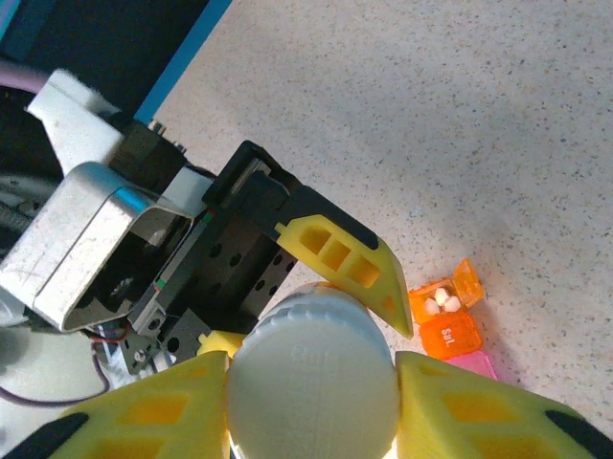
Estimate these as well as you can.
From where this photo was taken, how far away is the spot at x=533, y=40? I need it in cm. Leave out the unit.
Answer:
31.0
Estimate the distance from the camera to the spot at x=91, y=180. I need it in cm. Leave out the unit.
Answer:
9.7
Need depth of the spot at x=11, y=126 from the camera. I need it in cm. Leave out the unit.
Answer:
14.6
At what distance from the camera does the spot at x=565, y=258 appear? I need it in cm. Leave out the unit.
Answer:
26.6
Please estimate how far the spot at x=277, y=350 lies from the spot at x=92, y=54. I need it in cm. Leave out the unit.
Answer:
67.3
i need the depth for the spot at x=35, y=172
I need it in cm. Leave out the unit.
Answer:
16.1
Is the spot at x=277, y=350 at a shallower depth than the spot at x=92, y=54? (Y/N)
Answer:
Y
